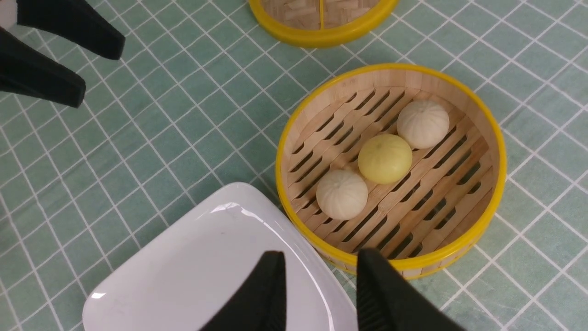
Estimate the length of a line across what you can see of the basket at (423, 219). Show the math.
Real span ≈ 21.8 cm
Edge pixels: (277, 157), (504, 181)
Apparent span = √((504 - 277)² + (181 - 157)²) = 228 px
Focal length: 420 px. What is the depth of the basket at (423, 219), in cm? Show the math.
Distance = focal length × real span / apparent span = 420 × 21.8 / 228 = 40.2 cm
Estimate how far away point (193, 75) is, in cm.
59.2
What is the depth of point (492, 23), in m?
0.53
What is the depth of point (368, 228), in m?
0.42
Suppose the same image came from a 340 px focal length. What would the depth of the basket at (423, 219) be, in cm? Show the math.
Distance = focal length × real span / apparent span = 340 × 21.8 / 228 = 32.5 cm
